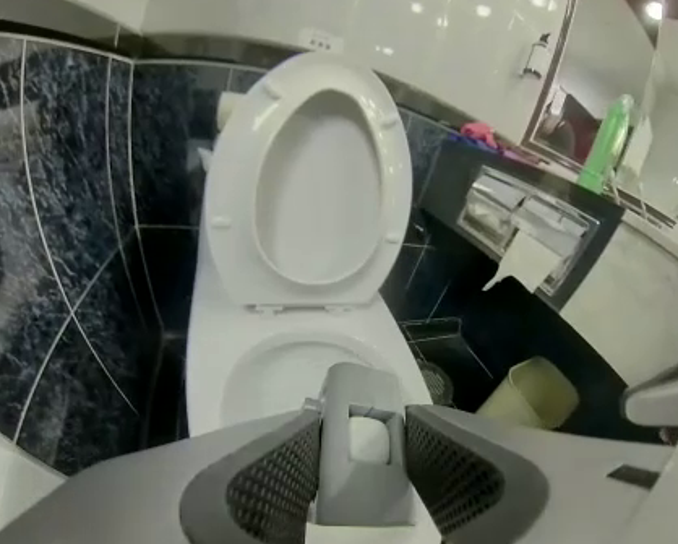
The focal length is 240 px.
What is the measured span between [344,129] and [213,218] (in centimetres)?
26.4

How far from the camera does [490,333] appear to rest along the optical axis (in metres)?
1.002

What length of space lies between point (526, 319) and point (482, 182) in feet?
2.227

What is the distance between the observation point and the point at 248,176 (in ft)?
1.102

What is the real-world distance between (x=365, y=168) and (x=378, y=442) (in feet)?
1.358

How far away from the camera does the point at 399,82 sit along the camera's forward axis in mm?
533

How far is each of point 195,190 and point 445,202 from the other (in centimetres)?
67.4

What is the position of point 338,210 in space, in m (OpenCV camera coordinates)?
(-0.002, -0.115, 0.448)

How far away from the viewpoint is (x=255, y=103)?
0.316 m

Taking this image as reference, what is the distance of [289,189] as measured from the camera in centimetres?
41.4

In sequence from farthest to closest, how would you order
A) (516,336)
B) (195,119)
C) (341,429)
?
(516,336) > (195,119) > (341,429)

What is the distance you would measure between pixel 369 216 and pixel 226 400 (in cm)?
37.9

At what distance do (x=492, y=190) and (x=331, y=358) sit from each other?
0.529m

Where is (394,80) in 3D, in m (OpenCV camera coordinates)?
(0.135, -0.494, 0.529)

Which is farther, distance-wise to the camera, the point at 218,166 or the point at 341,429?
the point at 218,166

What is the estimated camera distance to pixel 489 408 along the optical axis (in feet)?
1.937

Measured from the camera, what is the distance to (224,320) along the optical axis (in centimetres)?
42.7

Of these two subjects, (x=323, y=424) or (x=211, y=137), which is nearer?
(x=323, y=424)

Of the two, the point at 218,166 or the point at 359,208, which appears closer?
the point at 218,166

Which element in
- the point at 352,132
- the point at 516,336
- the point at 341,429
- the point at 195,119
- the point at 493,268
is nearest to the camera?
the point at 341,429

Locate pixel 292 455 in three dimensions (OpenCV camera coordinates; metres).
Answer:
(-0.020, 0.073, 0.083)

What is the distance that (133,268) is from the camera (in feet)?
1.824

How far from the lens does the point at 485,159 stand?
1.682ft
